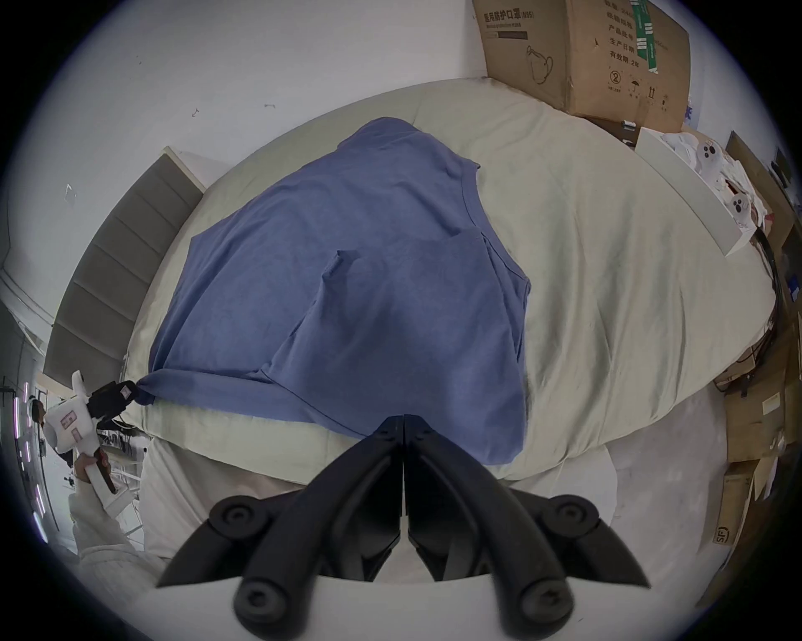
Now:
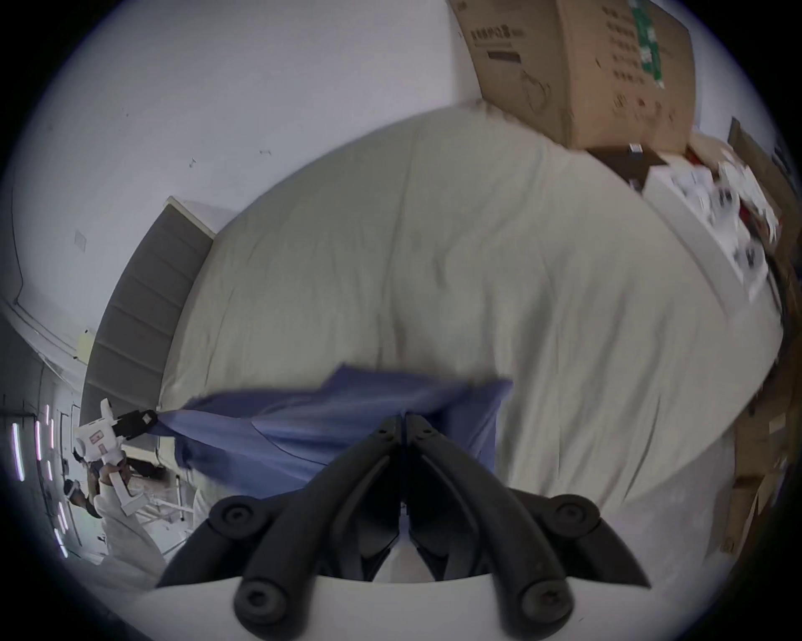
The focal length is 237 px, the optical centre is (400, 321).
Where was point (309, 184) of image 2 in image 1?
[311, 131]
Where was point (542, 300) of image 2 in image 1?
[554, 195]
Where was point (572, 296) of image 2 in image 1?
[581, 196]
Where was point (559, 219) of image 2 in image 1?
[561, 149]
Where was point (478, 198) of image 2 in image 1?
[484, 130]
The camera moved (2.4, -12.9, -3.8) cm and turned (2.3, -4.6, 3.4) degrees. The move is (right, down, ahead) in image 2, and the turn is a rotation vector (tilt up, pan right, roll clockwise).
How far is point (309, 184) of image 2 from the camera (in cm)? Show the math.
Match in image 1: (311, 131)
Lens distortion: too large to triangulate
Estimated depth ≈ 67.9 cm
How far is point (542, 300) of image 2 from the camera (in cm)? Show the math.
Match in image 1: (554, 195)
Lens distortion: too large to triangulate
Estimated depth ≈ 25.1 cm
